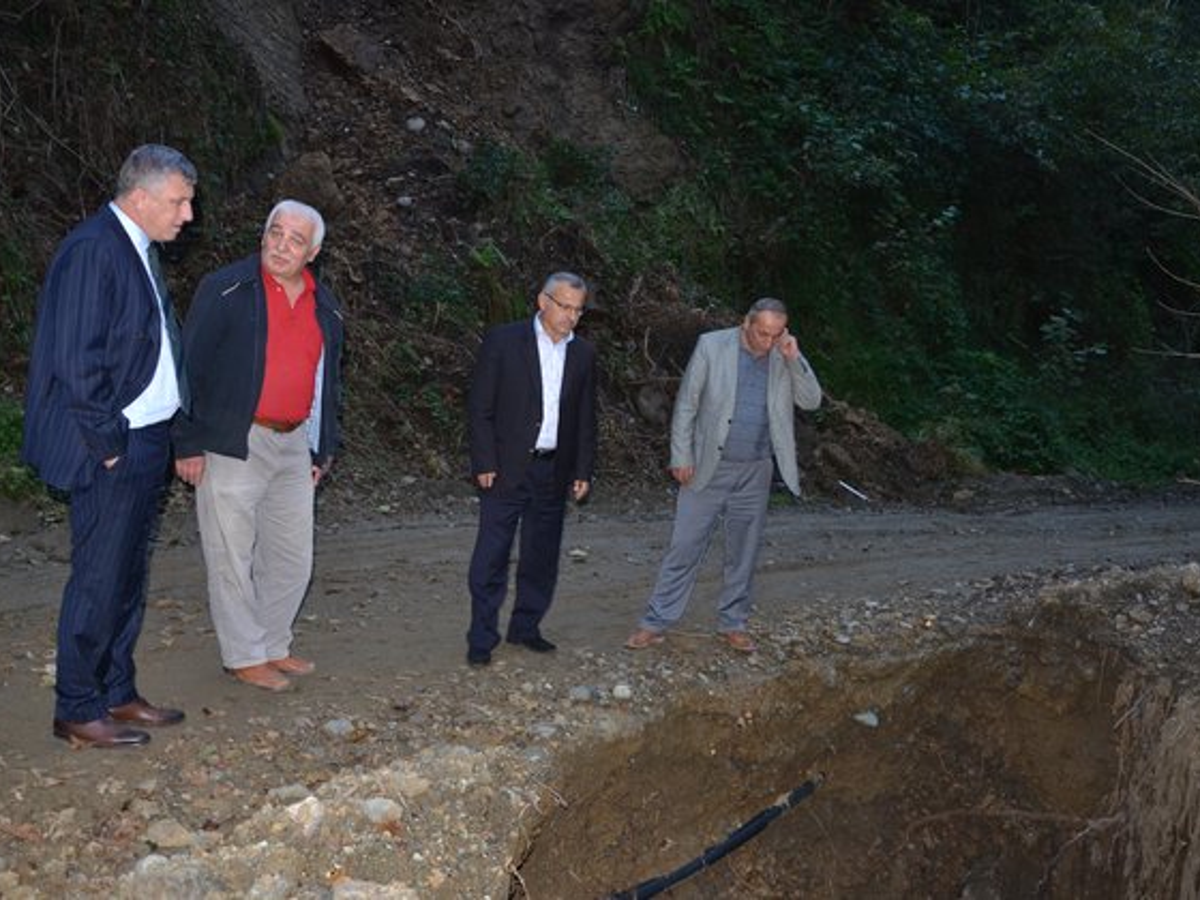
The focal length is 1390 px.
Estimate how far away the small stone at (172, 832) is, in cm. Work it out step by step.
Edges: (145, 833), (195, 835)
Real size ≈ 17.3 cm
Size in the image = √((195 − 145)² + (835 − 833)²) = 50 px
Depth = focal length × real size / size in the image = 1390 × 17.3 / 50 = 480.9 cm
